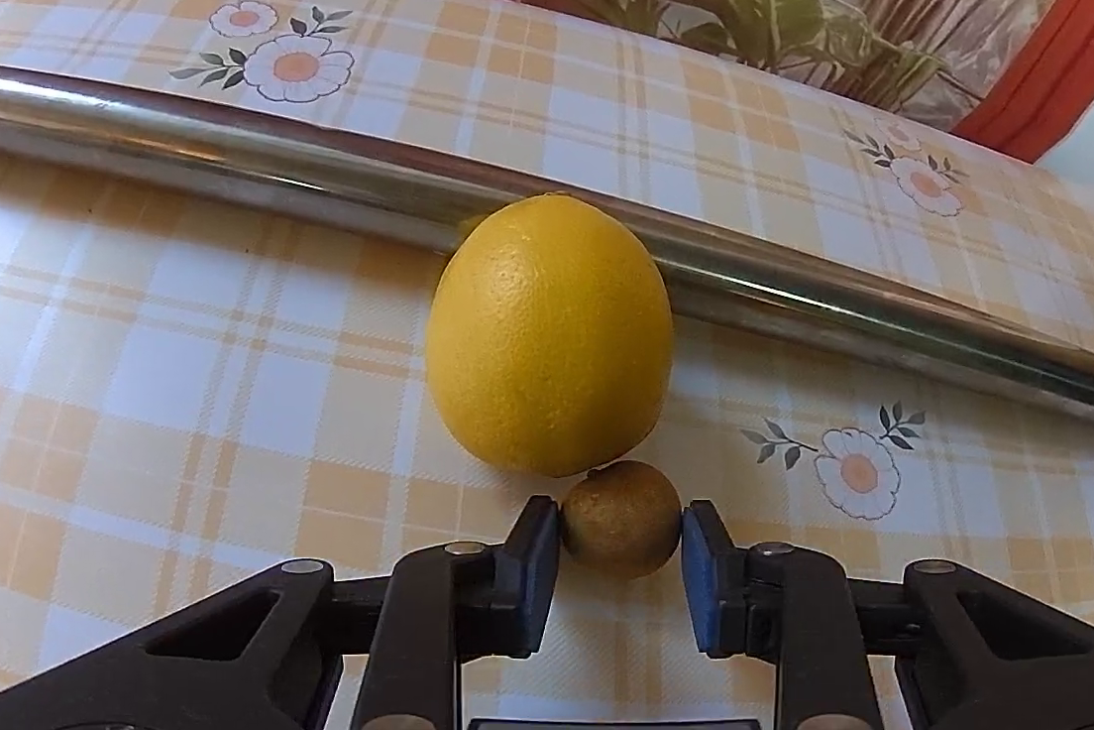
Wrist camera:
Find the true width of the lemon @ x=549, y=328.
0.054 meters
Give an estimate of the distance between the small brown fruit @ x=620, y=512 and the metal pole @ x=411, y=194.
0.095 meters
Compared to 0.06 meters, is the small brown fruit wider? Answer yes or no.
No
Which of these two is further from the camera: the metal pole, the lemon @ x=549, y=328?
The metal pole
